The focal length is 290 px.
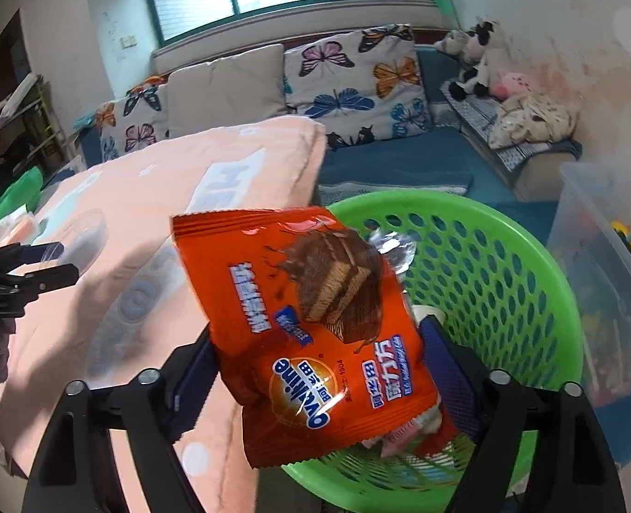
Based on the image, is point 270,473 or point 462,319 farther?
point 462,319

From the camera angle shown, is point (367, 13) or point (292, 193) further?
point (367, 13)

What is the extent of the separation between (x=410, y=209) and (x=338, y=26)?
1.778 meters

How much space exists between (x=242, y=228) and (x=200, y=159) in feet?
1.324

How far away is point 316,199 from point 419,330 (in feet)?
0.914

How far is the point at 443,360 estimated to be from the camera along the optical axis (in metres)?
0.084

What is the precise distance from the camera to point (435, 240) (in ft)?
0.923

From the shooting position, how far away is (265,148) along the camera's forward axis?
16.58 inches

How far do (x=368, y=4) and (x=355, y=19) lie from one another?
0.142m

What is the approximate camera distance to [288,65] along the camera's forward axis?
37.33 inches

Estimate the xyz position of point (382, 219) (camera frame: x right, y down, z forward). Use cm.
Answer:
(6.6, -3.6, 27.5)

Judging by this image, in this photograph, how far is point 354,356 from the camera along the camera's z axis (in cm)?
10.1

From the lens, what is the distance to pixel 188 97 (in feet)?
3.378

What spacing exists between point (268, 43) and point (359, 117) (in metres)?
1.025

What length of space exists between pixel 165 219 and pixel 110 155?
1.310 m

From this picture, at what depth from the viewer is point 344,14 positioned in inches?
51.56

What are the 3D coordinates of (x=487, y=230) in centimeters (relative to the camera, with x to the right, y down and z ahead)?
(16.4, -2.4, 23.8)

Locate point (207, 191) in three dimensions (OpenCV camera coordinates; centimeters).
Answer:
(-14.6, -8.6, 36.1)

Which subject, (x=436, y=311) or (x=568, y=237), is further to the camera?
(x=568, y=237)

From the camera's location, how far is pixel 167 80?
3.561 ft

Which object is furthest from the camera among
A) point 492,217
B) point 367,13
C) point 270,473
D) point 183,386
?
point 367,13

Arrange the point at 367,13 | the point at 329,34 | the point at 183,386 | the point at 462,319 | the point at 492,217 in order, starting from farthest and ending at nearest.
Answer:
the point at 367,13 → the point at 329,34 → the point at 462,319 → the point at 492,217 → the point at 183,386

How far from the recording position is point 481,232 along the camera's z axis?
244mm
